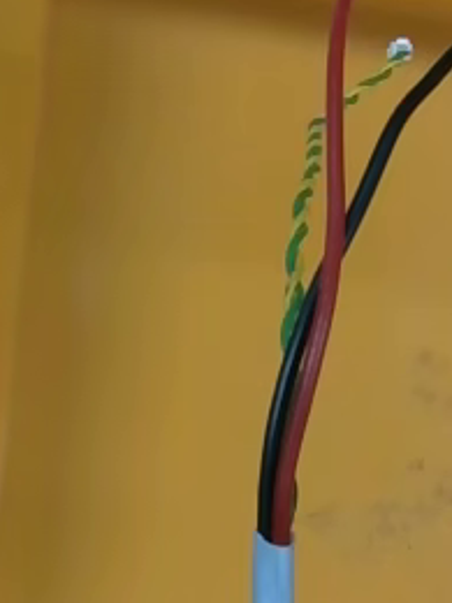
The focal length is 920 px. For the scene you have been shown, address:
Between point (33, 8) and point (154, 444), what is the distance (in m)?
0.135

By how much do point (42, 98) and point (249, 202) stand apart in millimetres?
66

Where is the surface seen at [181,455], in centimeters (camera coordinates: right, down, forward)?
(-1.4, 4.9, 29.3)

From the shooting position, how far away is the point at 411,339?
27.7 cm

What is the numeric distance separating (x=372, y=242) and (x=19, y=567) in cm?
15.7

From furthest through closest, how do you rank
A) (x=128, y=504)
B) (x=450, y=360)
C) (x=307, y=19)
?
(x=128, y=504)
(x=450, y=360)
(x=307, y=19)

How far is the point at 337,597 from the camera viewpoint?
0.303 m

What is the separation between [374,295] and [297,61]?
0.073 m

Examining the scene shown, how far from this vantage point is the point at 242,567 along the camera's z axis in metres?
0.302

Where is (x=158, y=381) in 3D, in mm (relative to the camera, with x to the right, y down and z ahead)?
(-20, 25, 286)

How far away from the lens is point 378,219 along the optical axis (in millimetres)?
267

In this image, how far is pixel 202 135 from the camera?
26.4 centimetres

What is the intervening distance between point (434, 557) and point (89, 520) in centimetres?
11.3

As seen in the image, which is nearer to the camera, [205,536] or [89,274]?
[89,274]

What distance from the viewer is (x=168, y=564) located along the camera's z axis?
0.996 ft

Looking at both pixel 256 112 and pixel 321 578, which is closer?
pixel 256 112

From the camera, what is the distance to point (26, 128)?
26.3 cm

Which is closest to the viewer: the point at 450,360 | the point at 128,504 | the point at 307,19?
the point at 307,19

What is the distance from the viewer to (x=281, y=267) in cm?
27.4

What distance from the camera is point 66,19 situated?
258mm

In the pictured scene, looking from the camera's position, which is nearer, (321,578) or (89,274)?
(89,274)

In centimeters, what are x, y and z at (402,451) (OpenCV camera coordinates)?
(5.6, 4.7, 28.7)

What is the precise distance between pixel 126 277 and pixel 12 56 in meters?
0.072
